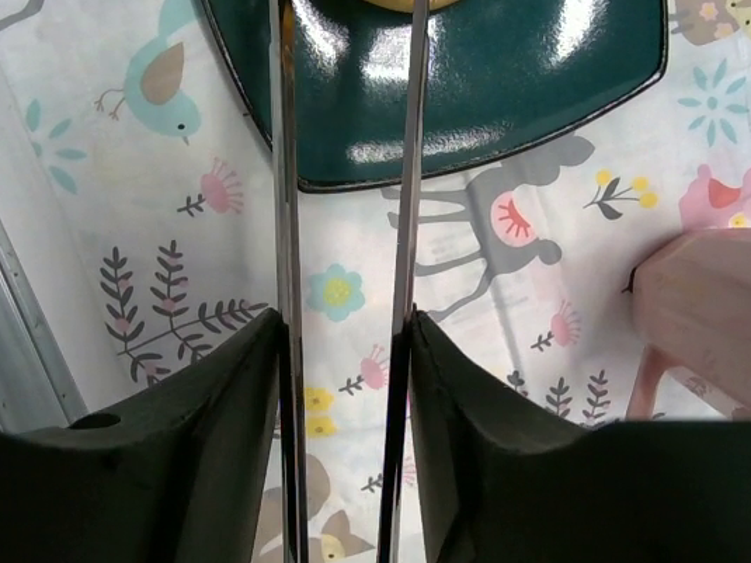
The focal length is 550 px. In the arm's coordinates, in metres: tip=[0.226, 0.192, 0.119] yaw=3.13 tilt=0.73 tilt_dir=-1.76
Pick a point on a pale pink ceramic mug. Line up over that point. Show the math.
Pale pink ceramic mug: at (725, 298)
Spot straight below the gripper: (319, 256)
Error right in the image ≈ 0.150 m
Error up in the image ≈ -0.007 m
Image right, in the arm's axes = (cos(yaw), sin(yaw)) = (cos(3.13), sin(3.13)) = (-1.000, 0.012)
Image up, in the arm's axes = (-sin(yaw), cos(yaw)) = (-0.012, -1.000)
Move = error right × image right + error up × image up = 0.150 × (-1.000, 0.012) + (-0.007) × (-0.012, -1.000) = (-0.150, 0.009) m
Target = tip + move = (0.226, 0.192) + (-0.150, 0.009) = (0.076, 0.201) m
Distance to move = √((-0.150)² + 0.009²) = 0.150 m
Lined up before the move (within 0.02 m)? 0.150 ≥ 0.02, so no
